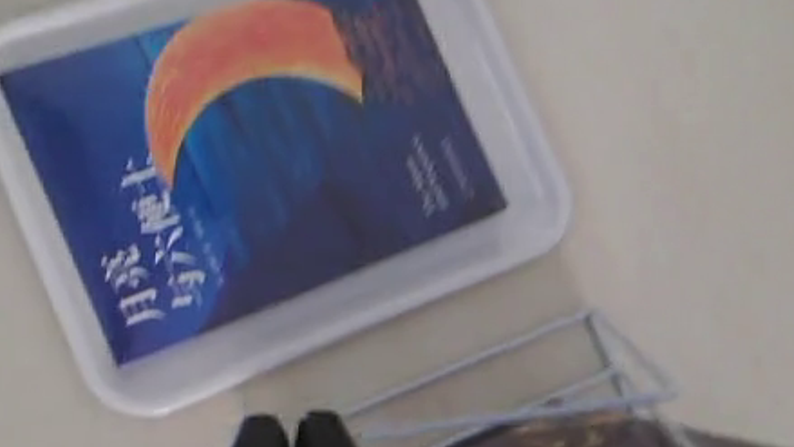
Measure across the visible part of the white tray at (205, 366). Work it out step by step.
Actual size ≈ 26.2 cm
Opposite edges: (29, 244), (502, 43)
Size in the image = √((502 − 29)² + (244 − 43)²) = 514 px
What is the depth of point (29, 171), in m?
0.404
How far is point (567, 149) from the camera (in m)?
0.478
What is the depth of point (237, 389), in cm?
41.6
